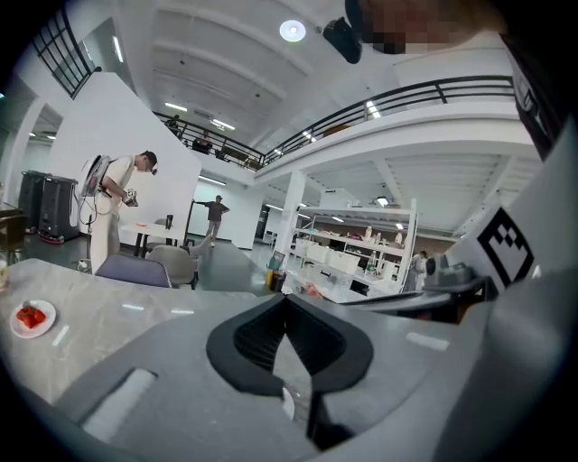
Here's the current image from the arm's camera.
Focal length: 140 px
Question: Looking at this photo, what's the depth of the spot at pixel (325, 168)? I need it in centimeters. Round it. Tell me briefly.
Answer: The camera is 232 centimeters from the spot at pixel (325, 168).

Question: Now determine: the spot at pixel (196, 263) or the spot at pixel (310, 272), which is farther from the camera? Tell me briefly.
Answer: It's the spot at pixel (310, 272).

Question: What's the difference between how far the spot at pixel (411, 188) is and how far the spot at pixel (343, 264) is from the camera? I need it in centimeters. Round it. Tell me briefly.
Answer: 76 centimeters farther.

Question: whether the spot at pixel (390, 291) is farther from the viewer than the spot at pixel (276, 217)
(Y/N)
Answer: N.

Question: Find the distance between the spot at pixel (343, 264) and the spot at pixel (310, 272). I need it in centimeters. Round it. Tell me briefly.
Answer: Best guess: 80 centimeters.

